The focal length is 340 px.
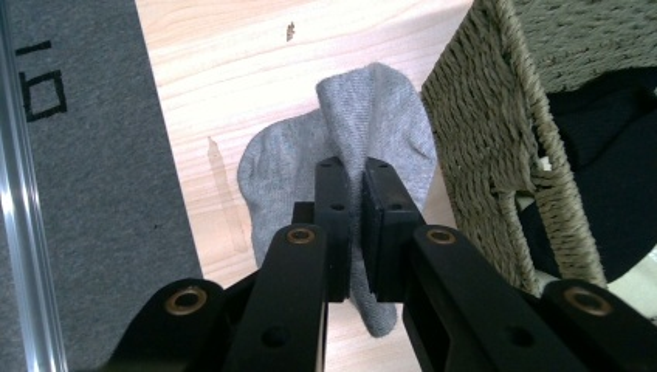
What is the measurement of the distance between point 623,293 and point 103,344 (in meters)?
1.069

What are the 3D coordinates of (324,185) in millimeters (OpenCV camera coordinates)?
(-1, 0, 100)

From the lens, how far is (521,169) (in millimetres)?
151

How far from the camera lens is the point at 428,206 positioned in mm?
248

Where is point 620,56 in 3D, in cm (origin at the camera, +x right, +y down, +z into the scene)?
(22.1, -9.8, 25.2)

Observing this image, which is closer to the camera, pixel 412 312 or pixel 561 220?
pixel 412 312

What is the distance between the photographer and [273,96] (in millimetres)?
256

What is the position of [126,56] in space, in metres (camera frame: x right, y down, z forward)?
(-0.566, -0.363, 0.934)

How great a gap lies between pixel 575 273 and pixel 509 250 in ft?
0.170

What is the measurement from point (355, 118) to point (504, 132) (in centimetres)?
8.7

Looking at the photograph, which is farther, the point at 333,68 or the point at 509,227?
the point at 333,68

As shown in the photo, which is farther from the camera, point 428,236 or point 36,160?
point 36,160

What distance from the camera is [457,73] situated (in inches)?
7.43

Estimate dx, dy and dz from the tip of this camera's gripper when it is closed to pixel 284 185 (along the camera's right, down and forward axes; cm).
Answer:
(-3.0, -0.2, 4.4)

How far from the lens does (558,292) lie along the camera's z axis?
6.2 cm

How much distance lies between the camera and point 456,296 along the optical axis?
0.058 m

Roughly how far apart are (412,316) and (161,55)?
0.885ft

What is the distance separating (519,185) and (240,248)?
18.4 centimetres

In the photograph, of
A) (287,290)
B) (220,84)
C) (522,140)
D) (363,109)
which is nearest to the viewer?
(287,290)

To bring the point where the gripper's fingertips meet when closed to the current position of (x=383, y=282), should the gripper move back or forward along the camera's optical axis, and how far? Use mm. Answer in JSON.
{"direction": "back", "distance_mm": 23}

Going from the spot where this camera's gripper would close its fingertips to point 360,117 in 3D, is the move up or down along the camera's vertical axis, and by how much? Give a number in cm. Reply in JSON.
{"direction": "up", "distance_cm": 2.6}

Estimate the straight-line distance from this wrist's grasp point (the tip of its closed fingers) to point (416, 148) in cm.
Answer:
5.6

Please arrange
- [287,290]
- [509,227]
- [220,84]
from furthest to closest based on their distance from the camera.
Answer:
[220,84], [509,227], [287,290]

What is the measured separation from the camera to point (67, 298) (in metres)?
0.875

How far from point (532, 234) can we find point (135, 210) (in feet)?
3.080

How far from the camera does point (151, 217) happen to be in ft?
2.934

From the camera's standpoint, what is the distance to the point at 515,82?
0.467 feet
